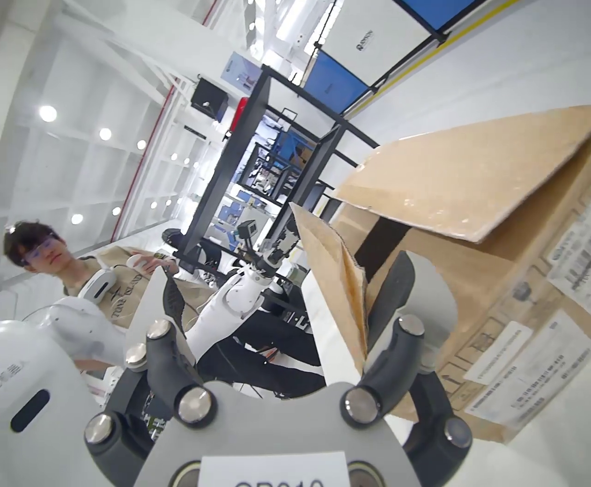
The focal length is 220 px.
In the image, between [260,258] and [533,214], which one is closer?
[533,214]

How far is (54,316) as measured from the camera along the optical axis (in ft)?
1.52

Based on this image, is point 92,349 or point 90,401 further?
point 92,349

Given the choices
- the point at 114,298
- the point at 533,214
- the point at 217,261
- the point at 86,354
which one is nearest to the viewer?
the point at 533,214

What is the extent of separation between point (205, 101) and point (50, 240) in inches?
133.23

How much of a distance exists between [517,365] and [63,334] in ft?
2.46

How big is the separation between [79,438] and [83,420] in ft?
0.10

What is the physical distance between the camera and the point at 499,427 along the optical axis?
7.27 inches

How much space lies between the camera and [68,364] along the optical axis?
35.7 centimetres

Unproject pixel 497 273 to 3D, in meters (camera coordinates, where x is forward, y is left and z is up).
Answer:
(0.132, -0.127, -0.020)

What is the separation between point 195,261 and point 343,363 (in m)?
0.72

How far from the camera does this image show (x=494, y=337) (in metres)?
0.14

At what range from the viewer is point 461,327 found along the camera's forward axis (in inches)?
5.49

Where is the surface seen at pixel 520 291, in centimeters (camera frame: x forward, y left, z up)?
(13.0, -14.2, -3.1)

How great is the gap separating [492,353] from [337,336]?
39.9 centimetres

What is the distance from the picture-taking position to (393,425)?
30.3 centimetres

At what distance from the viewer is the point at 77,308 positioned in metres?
0.49

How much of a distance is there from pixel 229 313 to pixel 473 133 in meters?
0.60

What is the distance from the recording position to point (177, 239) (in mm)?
1698

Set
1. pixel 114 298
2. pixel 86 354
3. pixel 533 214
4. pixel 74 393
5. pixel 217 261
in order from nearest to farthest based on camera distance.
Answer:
pixel 533 214, pixel 74 393, pixel 86 354, pixel 114 298, pixel 217 261

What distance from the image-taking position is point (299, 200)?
855 millimetres

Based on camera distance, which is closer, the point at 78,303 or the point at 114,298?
the point at 78,303

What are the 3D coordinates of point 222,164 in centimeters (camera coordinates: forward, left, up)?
(84.0, 26.1, 28.5)
